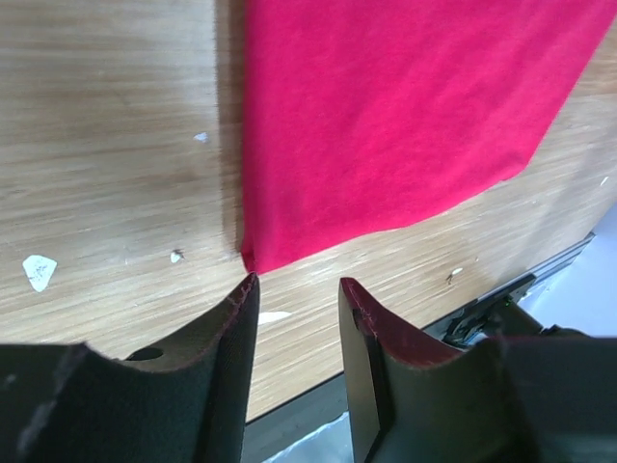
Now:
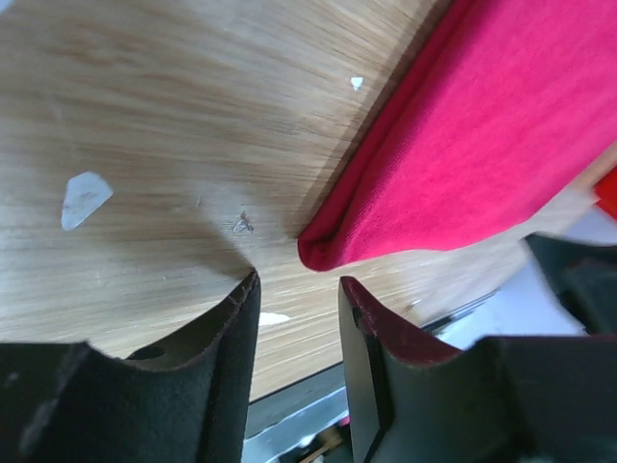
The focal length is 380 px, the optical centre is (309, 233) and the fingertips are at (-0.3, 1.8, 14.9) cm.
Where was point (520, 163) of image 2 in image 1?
[443, 131]
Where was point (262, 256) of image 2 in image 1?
[216, 272]
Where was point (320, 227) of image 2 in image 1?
[248, 240]
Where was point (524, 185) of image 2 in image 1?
[469, 146]
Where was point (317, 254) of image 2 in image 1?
[253, 262]
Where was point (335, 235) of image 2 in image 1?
[260, 245]
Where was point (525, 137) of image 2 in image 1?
[429, 109]
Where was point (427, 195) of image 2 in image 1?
[339, 190]
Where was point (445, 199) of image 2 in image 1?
[365, 187]
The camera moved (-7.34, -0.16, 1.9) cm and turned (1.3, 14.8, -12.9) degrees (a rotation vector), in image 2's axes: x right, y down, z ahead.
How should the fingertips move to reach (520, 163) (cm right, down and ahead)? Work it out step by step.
In image 1: (443, 131)
Lens distortion: small
With the camera's turn undone = (443, 131) rotated by (-1.3, -14.8, 12.9) degrees = (357, 166)
Parallax in x = 357 − 520 = -163 px
Pixels from centre = 357 − 309 = 48 px
Depth = (focal length × move right − pixels from centre × move ahead) / parallax = (380 × (-7.34) − 48 × 1.9) / (-163) = (-2789.2 − 91.2) / (-163) = -2880.4 / (-163) = 17.7 cm
Right of the camera = (x − centre x) × depth / focal length = (520 − 309) × 17.7 / 380 = 9.8 cm
Down from the camera = (y − centre y) × depth / focal length = (163 − 233) × 17.7 / 380 = -3.3 cm
Offset = (right, down, depth) − fingertips = (9.8, -3.3, 17.7) − (-0.3, 1.8, 14.9) = (10.1, -5.1, 2.8) cm
Between the fingers? no
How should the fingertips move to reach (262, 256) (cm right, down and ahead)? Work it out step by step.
In image 1: (216, 272)
Lens distortion: small
With the camera's turn undone = (216, 272) rotated by (-1.3, -14.8, 12.9) degrees = (94, 249)
Parallax in x = 94 − 262 = -168 px
Pixels from centre = 94 − 309 = -215 px
Depth = (focal length × move right − pixels from centre × move ahead) / parallax = (380 × (-7.34) − (-215) × 1.9) / (-168) = (-2789.2 − (-408.5)) / (-168) = -2380.7 / (-168) = 14.2 cm
Right of the camera = (x − centre x) × depth / focal length = (262 − 309) × 14.2 / 380 = -1.8 cm
Down from the camera = (y − centre y) × depth / focal length = (256 − 233) × 14.2 / 380 = 0.9 cm
Offset = (right, down, depth) − fingertips = (-1.8, 0.9, 14.2) − (-0.3, 1.8, 14.9) = (-1.5, -0.9, -0.7) cm
Between the fingers? maybe
